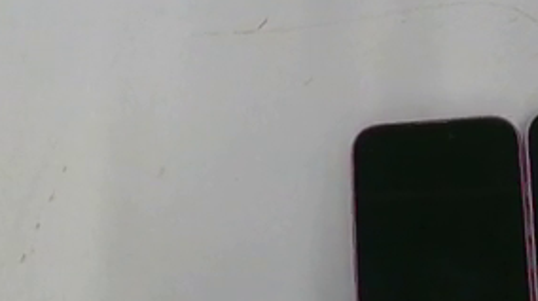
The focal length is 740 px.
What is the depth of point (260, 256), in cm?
32.6
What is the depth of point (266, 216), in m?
0.33
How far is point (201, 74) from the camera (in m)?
0.35
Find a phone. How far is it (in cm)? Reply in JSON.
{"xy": [442, 262], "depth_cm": 30.3}
